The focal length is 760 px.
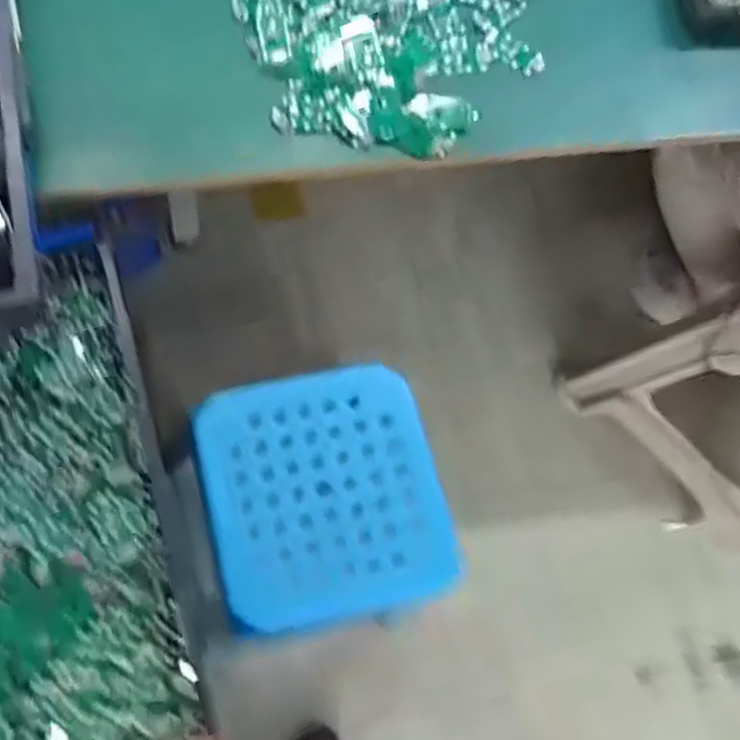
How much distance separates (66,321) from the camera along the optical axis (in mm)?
731

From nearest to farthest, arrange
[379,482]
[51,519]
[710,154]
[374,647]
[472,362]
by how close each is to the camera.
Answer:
1. [51,519]
2. [379,482]
3. [710,154]
4. [374,647]
5. [472,362]

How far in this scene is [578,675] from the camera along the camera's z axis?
1464 mm

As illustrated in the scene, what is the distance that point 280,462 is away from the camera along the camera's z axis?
0.921m

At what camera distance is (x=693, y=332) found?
1.214 metres

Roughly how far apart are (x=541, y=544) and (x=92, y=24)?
1.141m

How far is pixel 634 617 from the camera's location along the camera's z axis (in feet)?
4.735

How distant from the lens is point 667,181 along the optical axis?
1194 mm

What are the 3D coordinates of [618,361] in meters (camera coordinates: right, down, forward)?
(0.391, -0.025, 1.358)

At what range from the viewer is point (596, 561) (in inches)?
57.13

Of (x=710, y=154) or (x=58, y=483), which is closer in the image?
(x=58, y=483)

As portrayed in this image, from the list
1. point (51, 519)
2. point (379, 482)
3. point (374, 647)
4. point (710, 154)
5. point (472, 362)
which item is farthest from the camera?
point (472, 362)

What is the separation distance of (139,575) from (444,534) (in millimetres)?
382

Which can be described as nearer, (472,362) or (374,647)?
(374,647)

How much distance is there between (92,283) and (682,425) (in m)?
1.085

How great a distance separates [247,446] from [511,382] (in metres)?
0.674

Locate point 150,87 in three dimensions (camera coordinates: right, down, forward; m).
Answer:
(-0.317, -0.410, 1.024)

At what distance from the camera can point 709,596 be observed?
1.440m

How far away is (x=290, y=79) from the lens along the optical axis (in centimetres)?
71.8

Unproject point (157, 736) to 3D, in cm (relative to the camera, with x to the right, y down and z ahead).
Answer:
(-18.4, 30.5, 66.3)

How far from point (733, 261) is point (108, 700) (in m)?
1.016

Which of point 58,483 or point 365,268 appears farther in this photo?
point 365,268

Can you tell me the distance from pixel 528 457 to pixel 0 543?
988 mm
